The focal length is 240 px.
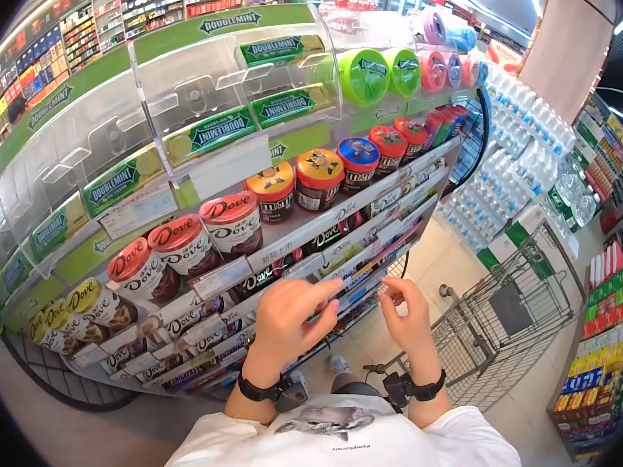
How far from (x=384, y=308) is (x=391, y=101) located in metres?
0.284

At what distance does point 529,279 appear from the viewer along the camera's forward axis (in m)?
1.040

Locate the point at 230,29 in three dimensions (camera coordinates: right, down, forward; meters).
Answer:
(-0.070, -0.166, 0.135)

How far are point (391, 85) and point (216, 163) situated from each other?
209mm

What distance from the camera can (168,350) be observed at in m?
0.298

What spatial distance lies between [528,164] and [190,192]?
1.644m

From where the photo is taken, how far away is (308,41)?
0.556 feet

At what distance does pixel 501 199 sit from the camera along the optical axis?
1.284 metres

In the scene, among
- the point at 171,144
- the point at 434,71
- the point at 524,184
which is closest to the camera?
the point at 171,144

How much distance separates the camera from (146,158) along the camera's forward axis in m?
0.150

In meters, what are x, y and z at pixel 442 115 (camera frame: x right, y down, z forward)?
(0.253, -0.226, 0.374)

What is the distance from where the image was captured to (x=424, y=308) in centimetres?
29.2

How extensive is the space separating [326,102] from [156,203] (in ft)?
0.617

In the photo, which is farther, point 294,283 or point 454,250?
point 454,250

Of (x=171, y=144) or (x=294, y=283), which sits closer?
(x=171, y=144)

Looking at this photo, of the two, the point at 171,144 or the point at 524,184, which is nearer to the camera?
the point at 171,144

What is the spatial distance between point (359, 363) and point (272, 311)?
124.5 centimetres

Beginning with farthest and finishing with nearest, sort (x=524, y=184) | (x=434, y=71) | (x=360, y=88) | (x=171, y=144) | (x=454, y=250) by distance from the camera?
(x=454, y=250)
(x=524, y=184)
(x=434, y=71)
(x=360, y=88)
(x=171, y=144)

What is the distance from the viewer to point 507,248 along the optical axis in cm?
130.7

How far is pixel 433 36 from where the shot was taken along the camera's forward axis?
243mm

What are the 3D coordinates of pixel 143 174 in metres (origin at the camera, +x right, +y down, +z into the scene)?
(-0.134, -0.044, 0.151)

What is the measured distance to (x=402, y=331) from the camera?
297 mm

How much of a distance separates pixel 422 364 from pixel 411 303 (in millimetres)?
110
